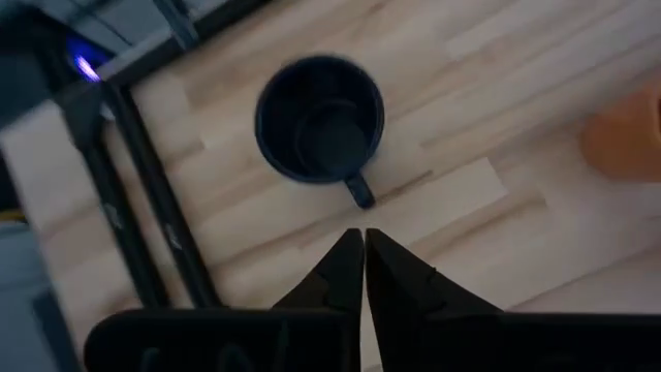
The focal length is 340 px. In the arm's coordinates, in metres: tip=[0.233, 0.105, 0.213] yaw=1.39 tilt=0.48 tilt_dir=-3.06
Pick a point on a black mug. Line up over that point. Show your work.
Black mug: at (321, 118)
Spot straight below the gripper: (374, 234)
Gap right in the picture ~ -0.052 m
Gap up in the picture ~ 0.119 m
Picture right, in the arm's axes = (cos(yaw), sin(yaw)) = (cos(1.39), sin(1.39)) = (0.180, 0.984)
Picture up, in the arm's axes = (-sin(yaw), cos(yaw)) = (-0.984, 0.180)
Move = gap right * picture right + gap up * picture up = -0.052 * (0.180, 0.984) + 0.119 * (-0.984, 0.180) = (-0.126, -0.030) m
Goal = tip + move = (0.233, 0.105) + (-0.126, -0.030) = (0.107, 0.075) m
Distance to move = sqrt((-0.126)**2 + (-0.030)**2) = 0.130 m
Lined up already (within 0.02 m)? 0.130 >= 0.02, so no
